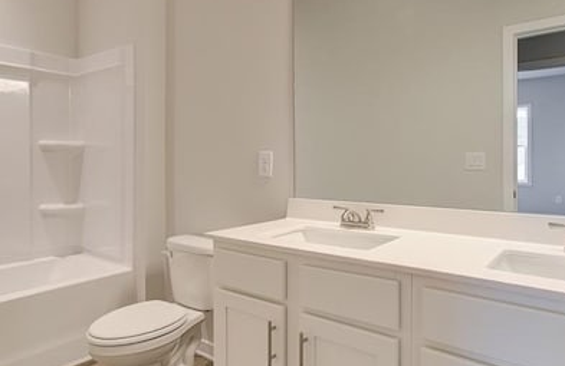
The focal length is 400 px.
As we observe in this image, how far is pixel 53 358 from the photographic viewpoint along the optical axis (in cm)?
216

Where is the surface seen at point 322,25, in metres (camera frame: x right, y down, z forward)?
(0.19, -0.75, 1.85)

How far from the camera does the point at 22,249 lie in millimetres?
2626

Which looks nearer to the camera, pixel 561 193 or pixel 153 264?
pixel 561 193

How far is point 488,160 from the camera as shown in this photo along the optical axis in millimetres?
1488

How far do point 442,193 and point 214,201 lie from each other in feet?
4.10

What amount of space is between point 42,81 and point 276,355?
2.53 meters

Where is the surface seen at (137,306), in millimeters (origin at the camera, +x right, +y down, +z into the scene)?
(-731, 615, 1988)

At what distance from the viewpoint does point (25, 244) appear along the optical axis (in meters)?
2.64

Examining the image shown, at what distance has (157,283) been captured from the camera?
256 centimetres

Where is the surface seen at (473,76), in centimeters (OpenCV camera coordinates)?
(72, -40, 151)

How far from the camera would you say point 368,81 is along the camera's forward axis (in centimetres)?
176

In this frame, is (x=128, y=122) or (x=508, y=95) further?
(x=128, y=122)

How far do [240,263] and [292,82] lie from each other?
3.10 ft

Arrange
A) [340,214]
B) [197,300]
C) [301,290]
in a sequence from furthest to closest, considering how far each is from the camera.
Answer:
[197,300] > [340,214] > [301,290]

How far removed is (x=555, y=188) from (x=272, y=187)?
1.18m

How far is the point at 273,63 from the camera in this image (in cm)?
201

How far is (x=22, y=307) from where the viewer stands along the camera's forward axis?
2.02 m

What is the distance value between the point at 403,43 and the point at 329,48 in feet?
1.12

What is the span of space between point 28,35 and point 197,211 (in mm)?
1760

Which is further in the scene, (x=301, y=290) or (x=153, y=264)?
(x=153, y=264)

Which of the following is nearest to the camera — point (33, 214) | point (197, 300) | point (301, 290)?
point (301, 290)

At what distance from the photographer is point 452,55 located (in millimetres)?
1555
